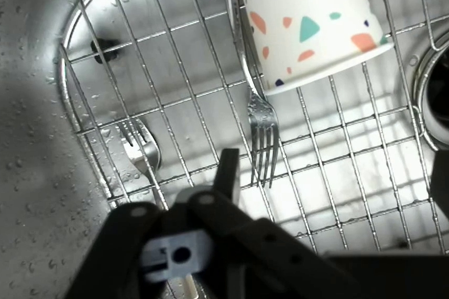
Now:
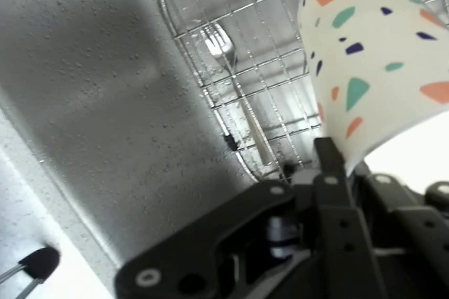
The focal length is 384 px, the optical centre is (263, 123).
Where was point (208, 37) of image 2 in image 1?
[124, 135]
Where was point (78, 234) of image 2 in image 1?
out of view
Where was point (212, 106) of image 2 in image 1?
hidden
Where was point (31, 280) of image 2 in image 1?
out of view
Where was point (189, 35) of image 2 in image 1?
[98, 131]
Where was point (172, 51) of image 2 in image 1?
[71, 151]
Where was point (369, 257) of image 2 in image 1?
on the gripper
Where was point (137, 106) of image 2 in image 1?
[13, 242]
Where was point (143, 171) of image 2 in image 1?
out of view
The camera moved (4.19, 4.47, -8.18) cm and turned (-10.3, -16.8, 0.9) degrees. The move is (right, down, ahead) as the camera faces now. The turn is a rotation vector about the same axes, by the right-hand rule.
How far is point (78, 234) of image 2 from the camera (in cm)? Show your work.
Match in image 1: out of view, so can't triangulate
Depth ≈ 27.4 cm
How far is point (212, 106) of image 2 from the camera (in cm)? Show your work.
Match in image 1: hidden, so can't triangulate
Depth ≈ 45.0 cm
